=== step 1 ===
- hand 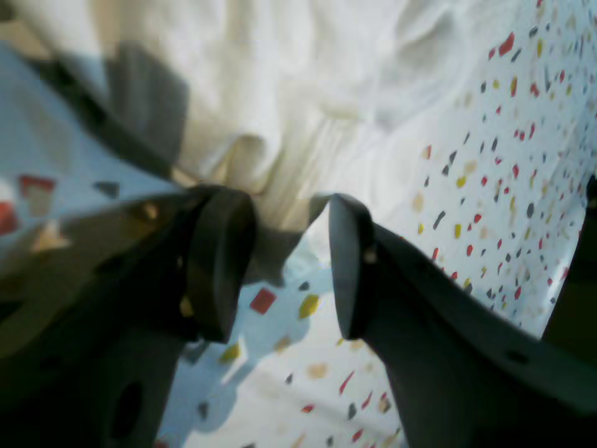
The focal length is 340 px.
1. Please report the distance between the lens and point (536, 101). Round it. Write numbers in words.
Twenty-five centimetres.
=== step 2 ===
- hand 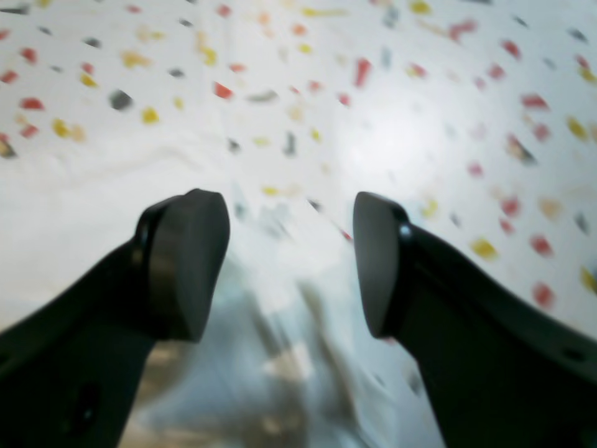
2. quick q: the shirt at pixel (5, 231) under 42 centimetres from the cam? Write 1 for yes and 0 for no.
1
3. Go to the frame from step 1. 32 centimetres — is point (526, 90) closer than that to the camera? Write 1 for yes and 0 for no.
1
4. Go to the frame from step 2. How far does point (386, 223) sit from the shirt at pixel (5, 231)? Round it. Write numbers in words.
Twenty-two centimetres.
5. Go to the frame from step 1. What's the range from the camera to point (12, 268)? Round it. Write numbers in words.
Nine centimetres.
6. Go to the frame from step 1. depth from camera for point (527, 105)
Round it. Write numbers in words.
Twenty-four centimetres.
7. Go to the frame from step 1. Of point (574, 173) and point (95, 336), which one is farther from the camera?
Point (574, 173).
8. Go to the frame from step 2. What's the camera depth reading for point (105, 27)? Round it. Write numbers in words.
Twenty-two centimetres.
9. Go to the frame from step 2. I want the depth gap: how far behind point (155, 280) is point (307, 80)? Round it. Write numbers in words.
Fourteen centimetres.
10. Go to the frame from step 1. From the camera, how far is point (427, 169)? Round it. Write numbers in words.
Eighteen centimetres.
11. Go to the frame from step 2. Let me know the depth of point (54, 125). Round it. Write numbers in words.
Twenty-one centimetres.
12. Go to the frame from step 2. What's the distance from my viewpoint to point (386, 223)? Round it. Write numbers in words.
Nine centimetres.
